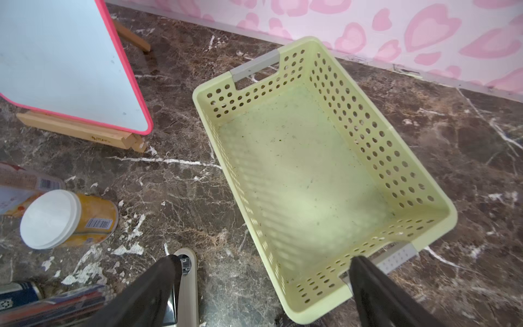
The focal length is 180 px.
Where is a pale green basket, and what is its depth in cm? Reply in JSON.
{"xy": [335, 191], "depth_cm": 29.1}
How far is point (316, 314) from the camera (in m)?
0.17
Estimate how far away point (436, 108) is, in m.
0.33
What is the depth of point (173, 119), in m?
0.35
